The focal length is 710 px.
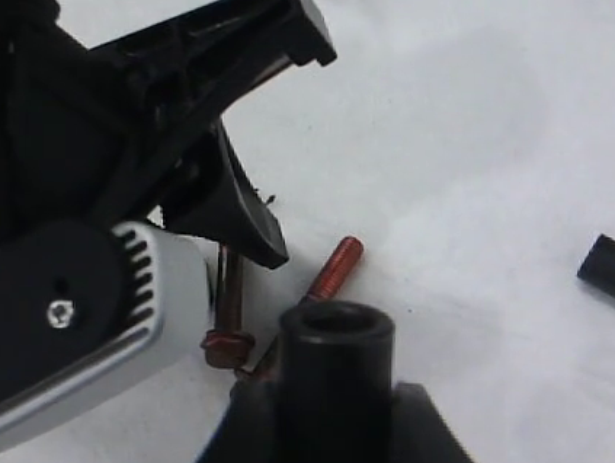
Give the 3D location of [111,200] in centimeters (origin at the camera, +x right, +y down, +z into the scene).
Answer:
(-4.7, -0.7, 17.1)

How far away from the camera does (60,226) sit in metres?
0.133

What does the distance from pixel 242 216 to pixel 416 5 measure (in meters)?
0.161

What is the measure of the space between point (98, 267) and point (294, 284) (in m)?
0.146

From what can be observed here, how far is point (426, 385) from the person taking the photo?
0.817 ft

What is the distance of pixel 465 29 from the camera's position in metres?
0.308

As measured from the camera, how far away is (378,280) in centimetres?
26.7

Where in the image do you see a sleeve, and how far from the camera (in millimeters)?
[333,427], 107 millimeters

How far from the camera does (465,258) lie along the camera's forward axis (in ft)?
0.873

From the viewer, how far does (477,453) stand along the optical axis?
0.779 feet

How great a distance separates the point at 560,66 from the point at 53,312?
0.784 ft

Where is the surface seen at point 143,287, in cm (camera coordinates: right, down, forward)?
(-3.1, 1.0, 13.4)

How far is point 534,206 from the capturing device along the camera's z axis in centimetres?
27.1

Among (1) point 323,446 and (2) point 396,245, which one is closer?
(1) point 323,446

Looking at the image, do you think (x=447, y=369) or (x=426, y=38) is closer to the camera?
(x=447, y=369)

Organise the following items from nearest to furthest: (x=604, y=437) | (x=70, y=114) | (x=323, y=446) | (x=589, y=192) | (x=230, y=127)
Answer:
(x=323, y=446) < (x=70, y=114) < (x=604, y=437) < (x=589, y=192) < (x=230, y=127)

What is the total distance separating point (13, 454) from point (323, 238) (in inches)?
5.38

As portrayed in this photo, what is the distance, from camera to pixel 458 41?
0.306 metres
